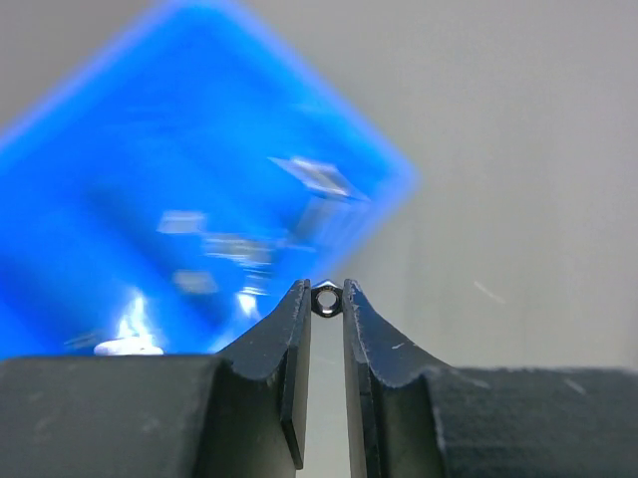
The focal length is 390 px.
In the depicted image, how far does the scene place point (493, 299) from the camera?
34.0 cm

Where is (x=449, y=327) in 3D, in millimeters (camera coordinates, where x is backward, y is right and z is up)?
(-332, 107, -75)

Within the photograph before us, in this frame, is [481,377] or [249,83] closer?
[481,377]

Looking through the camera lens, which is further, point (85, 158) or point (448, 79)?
point (448, 79)

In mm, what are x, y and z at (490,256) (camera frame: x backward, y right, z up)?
(-347, 149, -15)

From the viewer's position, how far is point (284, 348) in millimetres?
84

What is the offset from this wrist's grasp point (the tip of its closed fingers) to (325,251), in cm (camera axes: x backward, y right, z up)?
(-18.1, 0.0, 0.9)

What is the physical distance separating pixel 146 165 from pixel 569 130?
1.298 ft

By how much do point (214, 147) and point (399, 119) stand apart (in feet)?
0.56

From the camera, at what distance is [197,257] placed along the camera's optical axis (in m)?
0.32

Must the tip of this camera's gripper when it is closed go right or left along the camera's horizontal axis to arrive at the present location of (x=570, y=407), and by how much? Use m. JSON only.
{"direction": "right", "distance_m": 0.019}

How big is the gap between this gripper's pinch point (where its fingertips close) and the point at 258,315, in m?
0.18

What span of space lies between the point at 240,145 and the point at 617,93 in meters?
0.38

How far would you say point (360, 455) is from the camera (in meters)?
0.07

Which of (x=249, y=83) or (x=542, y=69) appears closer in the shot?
(x=249, y=83)

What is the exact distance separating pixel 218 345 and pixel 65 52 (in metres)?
0.29

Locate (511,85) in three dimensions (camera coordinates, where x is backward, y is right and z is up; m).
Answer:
(-0.379, 0.184, 0.152)

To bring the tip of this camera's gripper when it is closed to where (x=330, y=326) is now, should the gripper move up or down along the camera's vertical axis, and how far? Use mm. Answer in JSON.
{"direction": "down", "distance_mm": 53}

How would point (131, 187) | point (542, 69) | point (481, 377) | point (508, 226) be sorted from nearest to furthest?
1. point (481, 377)
2. point (131, 187)
3. point (508, 226)
4. point (542, 69)

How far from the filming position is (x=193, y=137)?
337 millimetres

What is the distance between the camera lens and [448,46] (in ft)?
1.25

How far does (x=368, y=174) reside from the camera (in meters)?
0.34

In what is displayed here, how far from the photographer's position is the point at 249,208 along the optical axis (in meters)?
0.33

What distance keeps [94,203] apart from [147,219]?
0.149 feet

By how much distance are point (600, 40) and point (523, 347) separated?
32.5 centimetres

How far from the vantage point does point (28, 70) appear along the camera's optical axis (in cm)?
33.9

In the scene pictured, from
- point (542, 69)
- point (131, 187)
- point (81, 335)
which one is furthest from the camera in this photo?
point (542, 69)
